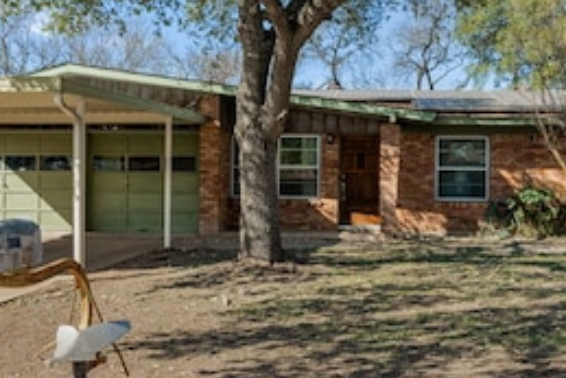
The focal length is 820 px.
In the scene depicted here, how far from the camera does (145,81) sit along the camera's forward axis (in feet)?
52.2

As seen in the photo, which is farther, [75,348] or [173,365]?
[173,365]

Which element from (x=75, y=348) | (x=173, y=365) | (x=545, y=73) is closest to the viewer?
(x=75, y=348)

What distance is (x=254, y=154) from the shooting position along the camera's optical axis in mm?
10832

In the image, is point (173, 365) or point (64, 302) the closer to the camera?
point (173, 365)

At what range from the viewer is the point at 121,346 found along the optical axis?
6.50 meters

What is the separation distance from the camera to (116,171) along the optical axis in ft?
57.5

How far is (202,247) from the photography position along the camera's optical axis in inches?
563

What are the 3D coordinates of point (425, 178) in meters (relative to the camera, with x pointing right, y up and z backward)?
(3.03, 0.23, -17.19)

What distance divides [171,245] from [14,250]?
9581mm

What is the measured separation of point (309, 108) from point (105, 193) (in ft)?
15.4

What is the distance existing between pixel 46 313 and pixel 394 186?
9.78 metres

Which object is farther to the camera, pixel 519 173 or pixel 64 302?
pixel 519 173

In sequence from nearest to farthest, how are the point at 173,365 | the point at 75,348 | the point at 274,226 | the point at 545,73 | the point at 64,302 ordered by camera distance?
the point at 75,348 → the point at 173,365 → the point at 64,302 → the point at 274,226 → the point at 545,73

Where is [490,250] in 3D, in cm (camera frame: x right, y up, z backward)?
(351, -103, -1363)

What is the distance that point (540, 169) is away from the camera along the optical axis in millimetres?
16961

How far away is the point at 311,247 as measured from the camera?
1398 centimetres

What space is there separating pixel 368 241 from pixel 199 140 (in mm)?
4227

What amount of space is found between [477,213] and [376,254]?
4970 mm

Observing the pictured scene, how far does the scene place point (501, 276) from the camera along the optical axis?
10113mm

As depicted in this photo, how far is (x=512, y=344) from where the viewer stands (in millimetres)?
6315

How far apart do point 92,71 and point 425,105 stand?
7.72m

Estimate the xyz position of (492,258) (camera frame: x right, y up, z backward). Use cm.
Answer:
(318, -106, -1219)
